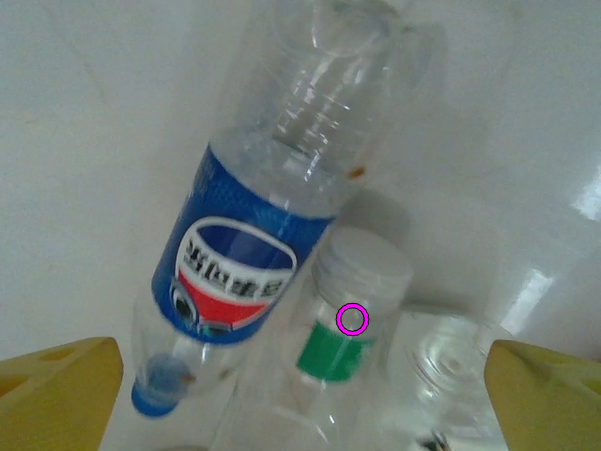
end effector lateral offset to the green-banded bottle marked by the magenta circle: right: 2 cm
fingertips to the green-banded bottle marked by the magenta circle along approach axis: 5 cm
